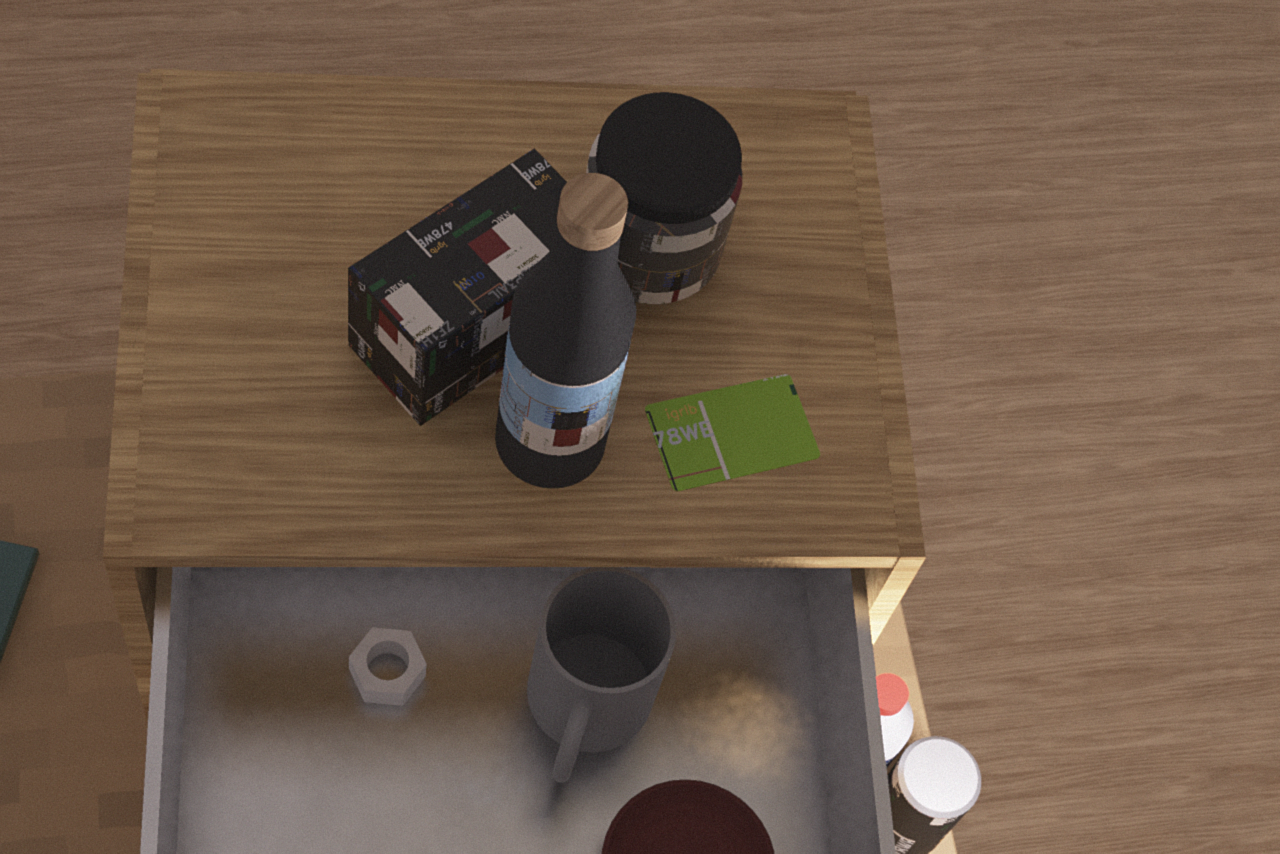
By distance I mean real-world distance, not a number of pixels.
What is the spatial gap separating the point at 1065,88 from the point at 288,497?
2344 millimetres

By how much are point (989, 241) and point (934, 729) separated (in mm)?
771

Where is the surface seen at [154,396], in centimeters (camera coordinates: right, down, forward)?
(-25.8, -1.6, 109.8)

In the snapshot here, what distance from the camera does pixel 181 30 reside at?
3043mm

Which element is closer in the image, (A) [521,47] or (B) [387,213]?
(B) [387,213]

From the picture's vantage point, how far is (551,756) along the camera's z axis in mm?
1191

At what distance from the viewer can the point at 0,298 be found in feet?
9.198

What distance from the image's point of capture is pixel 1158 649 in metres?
2.773

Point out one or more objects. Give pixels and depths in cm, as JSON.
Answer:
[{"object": "nut", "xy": [390, 645], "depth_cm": 119.7}, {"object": "jar", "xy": [670, 190], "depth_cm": 108.3}]

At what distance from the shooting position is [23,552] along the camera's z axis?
1.703m

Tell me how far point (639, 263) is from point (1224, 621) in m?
1.895

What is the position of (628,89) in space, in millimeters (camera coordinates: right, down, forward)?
(-7, -201, 1228)

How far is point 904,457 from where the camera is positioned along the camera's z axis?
1.136 metres

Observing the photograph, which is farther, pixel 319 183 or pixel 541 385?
pixel 319 183

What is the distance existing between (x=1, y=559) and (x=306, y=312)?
683 millimetres

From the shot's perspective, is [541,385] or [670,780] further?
[670,780]

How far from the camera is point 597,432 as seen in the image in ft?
3.478

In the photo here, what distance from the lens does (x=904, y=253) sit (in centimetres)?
301.7
